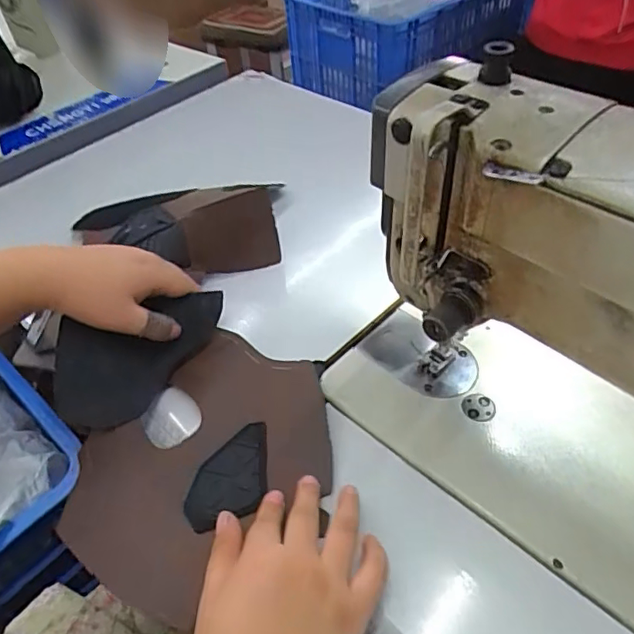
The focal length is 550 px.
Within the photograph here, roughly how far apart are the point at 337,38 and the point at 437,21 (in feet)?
0.78

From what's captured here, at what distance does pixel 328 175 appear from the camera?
98.9 cm

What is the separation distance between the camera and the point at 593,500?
371 millimetres

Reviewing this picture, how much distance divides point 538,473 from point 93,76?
2.998 ft

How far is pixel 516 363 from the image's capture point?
0.46 m

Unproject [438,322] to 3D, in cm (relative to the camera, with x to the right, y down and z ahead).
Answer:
(6.9, 0.3, 31.3)

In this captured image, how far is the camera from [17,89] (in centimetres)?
74.8

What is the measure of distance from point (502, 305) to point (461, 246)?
0.138 ft

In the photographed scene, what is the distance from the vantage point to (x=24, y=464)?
1.943 feet

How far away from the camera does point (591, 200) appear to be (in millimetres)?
236

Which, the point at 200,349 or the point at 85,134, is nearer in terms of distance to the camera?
the point at 200,349

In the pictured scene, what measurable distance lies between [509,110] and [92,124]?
2.074ft

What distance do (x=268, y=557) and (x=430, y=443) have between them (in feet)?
0.51

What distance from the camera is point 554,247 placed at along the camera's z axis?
0.26 metres

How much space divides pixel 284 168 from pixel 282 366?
0.65 metres

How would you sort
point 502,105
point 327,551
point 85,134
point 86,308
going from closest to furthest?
1. point 502,105
2. point 327,551
3. point 86,308
4. point 85,134

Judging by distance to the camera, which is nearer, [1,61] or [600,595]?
[600,595]

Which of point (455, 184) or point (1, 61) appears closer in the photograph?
point (455, 184)

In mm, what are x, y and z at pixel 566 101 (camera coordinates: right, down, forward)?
(127, -110, 280)

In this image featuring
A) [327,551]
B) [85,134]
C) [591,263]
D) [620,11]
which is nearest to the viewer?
[591,263]

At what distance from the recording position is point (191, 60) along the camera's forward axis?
90.0cm

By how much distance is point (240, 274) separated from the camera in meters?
0.54

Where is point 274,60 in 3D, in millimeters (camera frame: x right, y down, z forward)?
(-122, -731, 1567)
